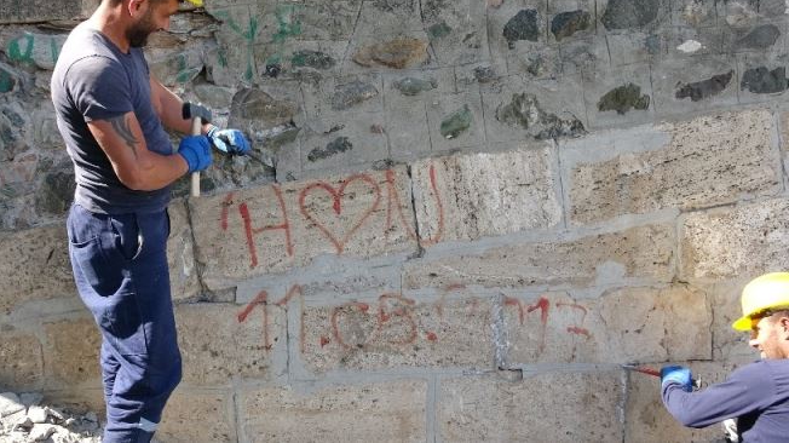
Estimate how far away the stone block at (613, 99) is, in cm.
369.5
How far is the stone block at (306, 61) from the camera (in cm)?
356.2
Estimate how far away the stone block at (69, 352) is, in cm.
363.5
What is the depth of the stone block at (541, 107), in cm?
367.0
